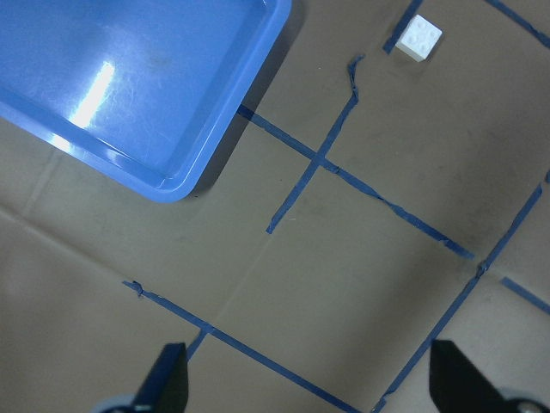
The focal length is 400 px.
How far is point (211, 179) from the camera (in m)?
0.445
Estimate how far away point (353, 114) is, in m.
0.436
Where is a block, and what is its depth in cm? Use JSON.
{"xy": [421, 34], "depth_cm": 40.4}
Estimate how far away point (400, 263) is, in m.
0.466
